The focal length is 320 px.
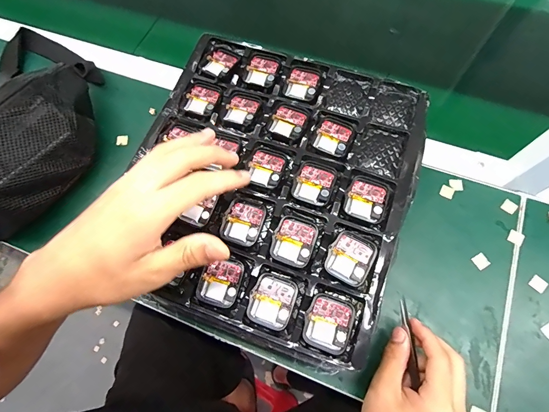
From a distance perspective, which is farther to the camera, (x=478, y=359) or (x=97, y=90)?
(x=97, y=90)

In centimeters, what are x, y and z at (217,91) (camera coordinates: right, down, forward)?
(-6.3, -12.7, 35.1)

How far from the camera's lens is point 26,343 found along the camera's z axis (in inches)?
9.47

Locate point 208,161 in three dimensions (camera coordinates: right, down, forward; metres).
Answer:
(-0.052, -0.035, 0.248)

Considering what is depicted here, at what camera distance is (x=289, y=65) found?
35.6 centimetres

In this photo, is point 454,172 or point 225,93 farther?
point 454,172

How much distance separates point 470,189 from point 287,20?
107.0 centimetres

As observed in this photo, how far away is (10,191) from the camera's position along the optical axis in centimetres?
37.7

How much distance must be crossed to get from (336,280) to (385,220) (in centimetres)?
7.0

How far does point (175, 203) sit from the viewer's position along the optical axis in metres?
0.213

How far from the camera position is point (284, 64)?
358mm

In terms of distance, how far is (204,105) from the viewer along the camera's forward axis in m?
0.347

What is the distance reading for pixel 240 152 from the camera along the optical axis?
32.1cm

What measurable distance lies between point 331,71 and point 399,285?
259 mm

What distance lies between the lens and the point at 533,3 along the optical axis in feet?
1.947

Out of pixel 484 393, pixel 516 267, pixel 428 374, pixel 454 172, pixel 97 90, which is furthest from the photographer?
pixel 97 90

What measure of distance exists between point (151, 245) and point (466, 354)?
350 millimetres

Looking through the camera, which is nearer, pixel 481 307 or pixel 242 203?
pixel 242 203

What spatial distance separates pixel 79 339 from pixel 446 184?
1.141 m

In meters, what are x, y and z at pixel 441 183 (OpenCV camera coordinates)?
(0.222, -0.030, 0.418)

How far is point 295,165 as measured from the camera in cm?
31.2

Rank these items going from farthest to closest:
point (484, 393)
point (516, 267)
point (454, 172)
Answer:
point (454, 172)
point (516, 267)
point (484, 393)

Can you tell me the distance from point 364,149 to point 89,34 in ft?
2.458
